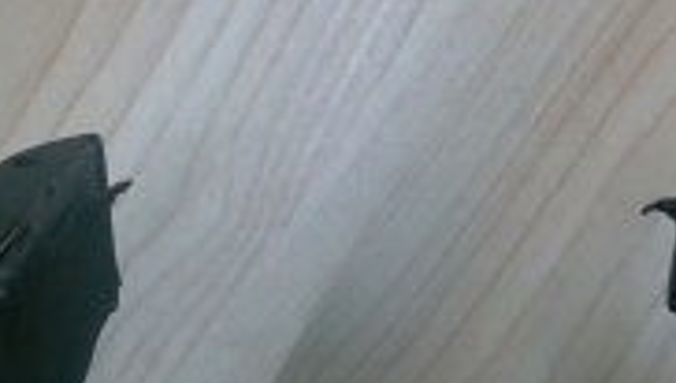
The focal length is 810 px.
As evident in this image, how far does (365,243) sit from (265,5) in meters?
0.05

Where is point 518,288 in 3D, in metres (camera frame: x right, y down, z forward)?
(0.028, 0.015, 0.127)

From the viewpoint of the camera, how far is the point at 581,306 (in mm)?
125

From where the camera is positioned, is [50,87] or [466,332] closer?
[466,332]

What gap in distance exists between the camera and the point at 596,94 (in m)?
0.14

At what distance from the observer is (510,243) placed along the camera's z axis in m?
0.13

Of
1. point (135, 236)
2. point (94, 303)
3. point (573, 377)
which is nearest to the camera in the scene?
point (94, 303)

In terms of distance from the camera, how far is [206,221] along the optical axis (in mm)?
140

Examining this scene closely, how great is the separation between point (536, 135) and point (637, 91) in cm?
1.8

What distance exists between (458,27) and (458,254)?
42 mm

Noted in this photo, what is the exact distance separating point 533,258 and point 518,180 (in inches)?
0.53

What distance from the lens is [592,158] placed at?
13.2cm

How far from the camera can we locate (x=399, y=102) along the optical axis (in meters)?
0.14

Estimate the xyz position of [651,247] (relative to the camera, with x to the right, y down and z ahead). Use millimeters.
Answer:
(49, 9, 126)

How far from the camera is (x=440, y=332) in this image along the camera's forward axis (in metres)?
0.13

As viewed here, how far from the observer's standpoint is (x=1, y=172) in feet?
0.30

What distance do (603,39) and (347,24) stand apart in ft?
0.15

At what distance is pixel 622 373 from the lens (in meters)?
0.12

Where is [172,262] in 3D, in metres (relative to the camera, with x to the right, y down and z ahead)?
(-0.028, 0.012, 0.139)

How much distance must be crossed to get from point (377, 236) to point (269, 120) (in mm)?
29

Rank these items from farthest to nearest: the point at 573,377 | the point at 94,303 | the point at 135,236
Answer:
the point at 135,236 → the point at 573,377 → the point at 94,303

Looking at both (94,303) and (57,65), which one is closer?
(94,303)

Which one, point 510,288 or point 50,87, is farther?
point 50,87
